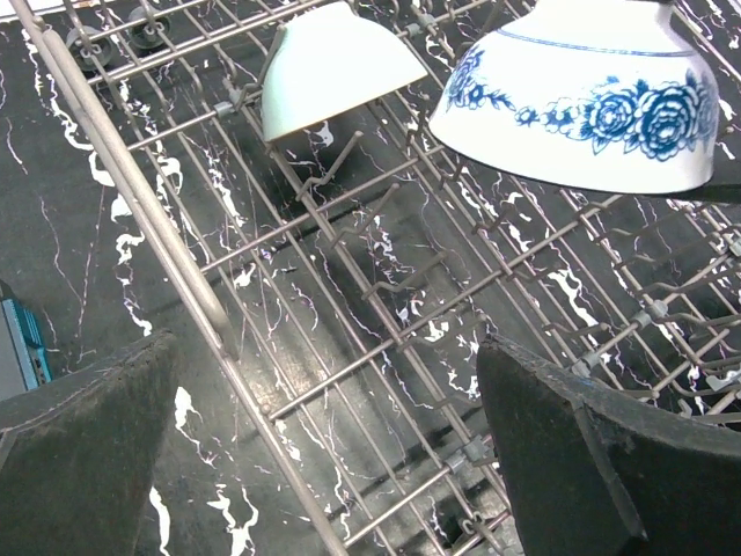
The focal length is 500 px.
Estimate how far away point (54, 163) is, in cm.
38.3
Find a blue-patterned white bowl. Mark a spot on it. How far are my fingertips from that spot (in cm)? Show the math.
Where the fingertips would meet: at (326, 342), depth ≈ 14.9 cm
Blue-patterned white bowl: at (577, 107), depth ≈ 17.0 cm
Ahead = object depth - fingertip depth = 17.0 - 14.9 = 2.1 cm
Right of the fingertips ≈ 8.5 cm
Down from the fingertips ≈ -7.8 cm
Straight-line distance = √(ahead² + right² + down²) = √(2.1² + 8.5² + (-7.8)²) = 11.7 cm
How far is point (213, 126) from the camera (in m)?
0.416
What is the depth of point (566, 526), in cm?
9.3
